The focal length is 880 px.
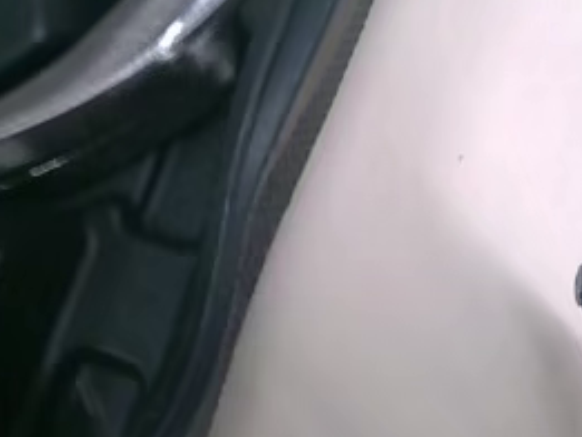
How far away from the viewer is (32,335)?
115mm

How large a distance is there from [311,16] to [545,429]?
6.1 centimetres

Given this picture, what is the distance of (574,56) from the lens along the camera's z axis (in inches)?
5.09

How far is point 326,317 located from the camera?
0.124 meters

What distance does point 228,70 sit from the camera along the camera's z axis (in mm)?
117

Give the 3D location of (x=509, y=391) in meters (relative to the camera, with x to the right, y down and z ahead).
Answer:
(0.028, 0.023, 0.118)

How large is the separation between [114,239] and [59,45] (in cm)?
2.8

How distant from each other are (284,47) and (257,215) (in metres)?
0.022

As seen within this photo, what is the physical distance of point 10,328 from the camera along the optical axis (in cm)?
11.3

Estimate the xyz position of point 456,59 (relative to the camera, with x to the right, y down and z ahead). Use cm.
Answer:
(2.3, -2.3, 13.2)

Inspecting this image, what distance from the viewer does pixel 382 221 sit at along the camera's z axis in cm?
12.7

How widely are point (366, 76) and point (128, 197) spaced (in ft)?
0.130

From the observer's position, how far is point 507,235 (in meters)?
0.124

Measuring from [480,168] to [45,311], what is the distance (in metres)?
0.063

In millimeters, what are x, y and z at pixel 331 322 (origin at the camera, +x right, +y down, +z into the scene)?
(5, 14, 124)

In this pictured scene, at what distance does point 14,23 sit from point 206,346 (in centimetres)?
5.3

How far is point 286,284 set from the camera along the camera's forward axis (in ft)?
0.413

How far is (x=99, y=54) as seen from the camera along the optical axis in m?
0.115
